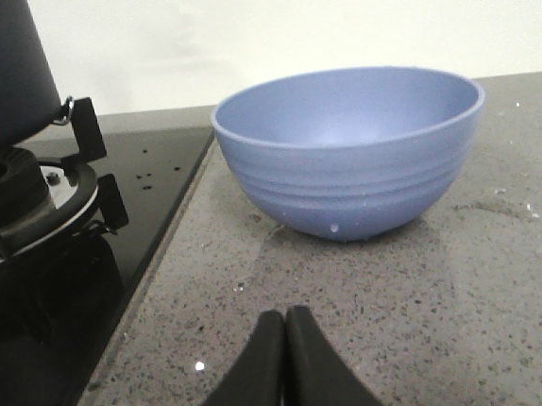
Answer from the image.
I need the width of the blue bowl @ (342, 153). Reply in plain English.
The width of the blue bowl @ (342, 153) is 12.0 cm.
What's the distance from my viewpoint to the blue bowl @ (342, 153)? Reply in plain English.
The distance from the camera to the blue bowl @ (342, 153) is 19.8 cm.
